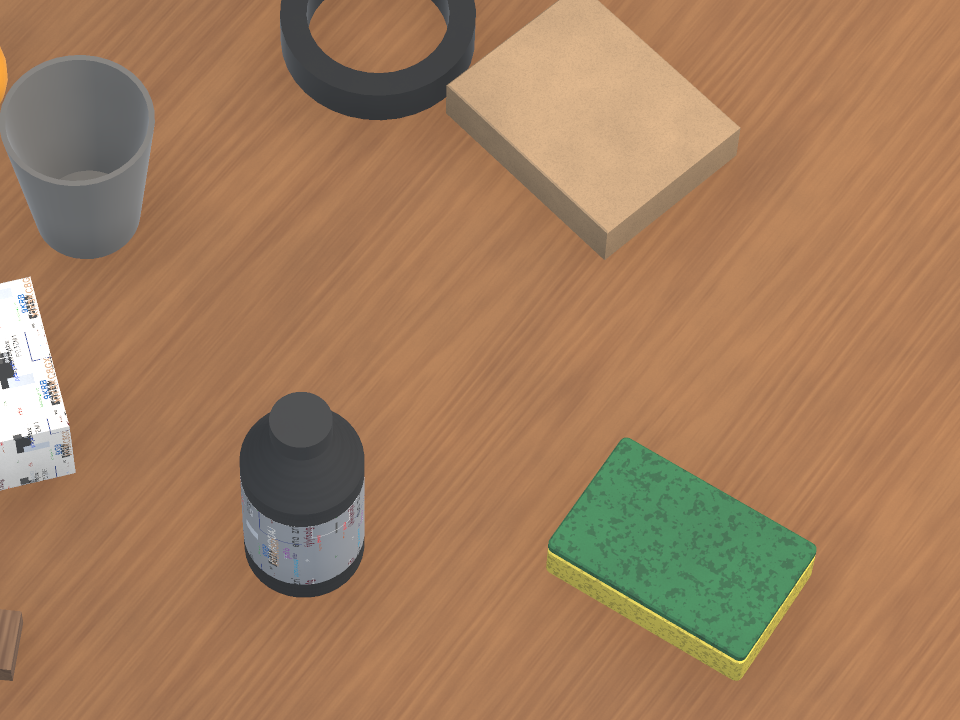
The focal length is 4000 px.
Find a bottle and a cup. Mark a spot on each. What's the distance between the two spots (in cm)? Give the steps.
Bottle: at (303, 497), depth ≈ 190.3 cm
Cup: at (80, 143), depth ≈ 208.2 cm
Gap across the image ≈ 21.7 cm
Depth gap = 208.2 - 190.3 = 17.9 cm
Distance = sqrt(gap across the image^2 + depth gap^2) = sqrt(21.7^2 + 17.9^2) = 28.1 cm
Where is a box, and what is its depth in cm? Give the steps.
Location: (592, 122)
Edges: (506, 40), (679, 200)
Apparent span = sqrt((679 - 506)^2 + (200 - 40)^2) = 236 px
True span ≈ 12.6 cm
Distance from the camera = focal length * true span / apparent span = 4000 * 12.6 / 236 = 213.6 cm
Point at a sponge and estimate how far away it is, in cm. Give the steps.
Location: (680, 558)
Edges: (579, 498), (782, 617)
Apparent span = sqrt((782 - 579)^2 + (617 - 498)^2) = 235 px
True span ≈ 11.6 cm
Distance from the camera = focal length * true span / apparent span = 4000 * 11.6 / 235 = 197.4 cm
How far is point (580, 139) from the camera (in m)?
2.088
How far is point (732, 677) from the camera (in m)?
1.966
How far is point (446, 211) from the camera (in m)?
2.098
